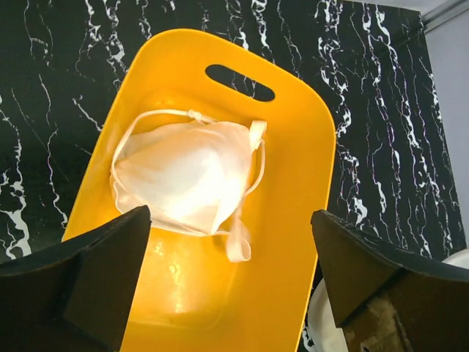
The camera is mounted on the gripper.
Q1. vertically in the picture, does the bag at column 186, row 170 go down or up to reach the orange basket at column 201, row 302?
A1. Down.

Q2. From the camera's viewpoint, is the gripper to the left of the bag at column 186, row 170? Reply YES or NO.
A2. NO.

Q3. Which sideways direction should the gripper take to stay clear of the orange basket at column 201, row 302?
A3. Right.

Q4. Say the robot moves its gripper 9in forward in the direction it's pointing. Would the fingertips end up short of where they'd be level with the bag at column 186, row 170? Reply YES or NO.
A4. NO.

